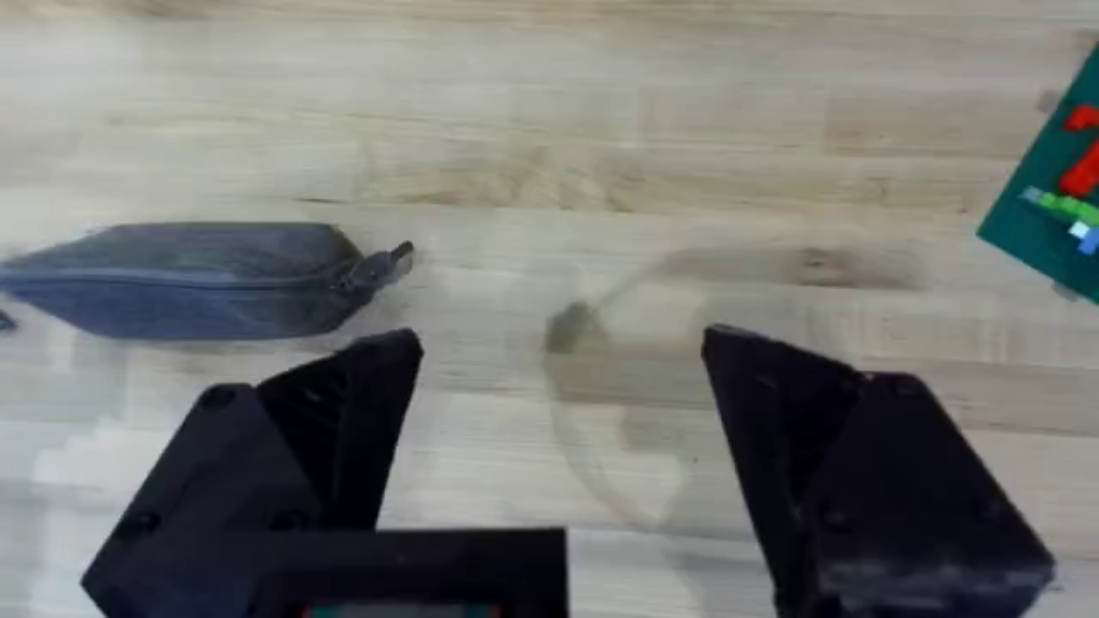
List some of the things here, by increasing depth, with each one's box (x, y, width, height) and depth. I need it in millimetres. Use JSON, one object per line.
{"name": "dark gray zipper pouch", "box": [0, 223, 412, 117], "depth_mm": 375}
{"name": "green building block baseplate", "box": [977, 46, 122, 256], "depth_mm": 416}

